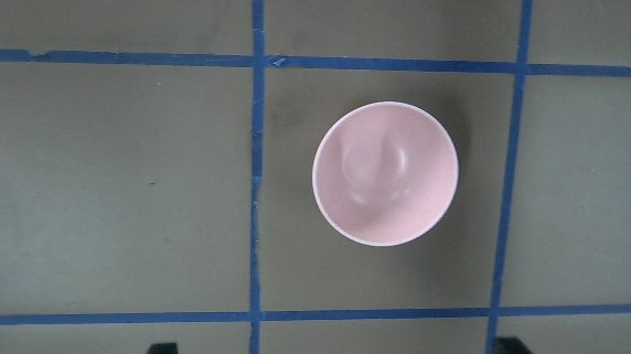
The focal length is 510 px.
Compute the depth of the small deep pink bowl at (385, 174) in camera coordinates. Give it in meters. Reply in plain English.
The small deep pink bowl at (385, 174) has a depth from the camera of 0.464 meters.
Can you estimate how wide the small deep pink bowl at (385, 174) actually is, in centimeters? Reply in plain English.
Width-wise, the small deep pink bowl at (385, 174) comes in at 11.9 centimeters.
